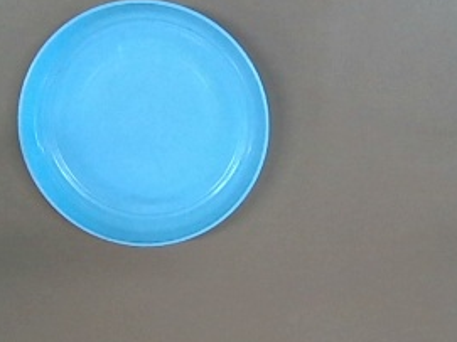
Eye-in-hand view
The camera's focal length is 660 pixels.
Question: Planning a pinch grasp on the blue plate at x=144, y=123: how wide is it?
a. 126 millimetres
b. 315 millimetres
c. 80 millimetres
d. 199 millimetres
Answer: d

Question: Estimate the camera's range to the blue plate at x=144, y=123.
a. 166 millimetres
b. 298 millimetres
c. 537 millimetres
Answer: c

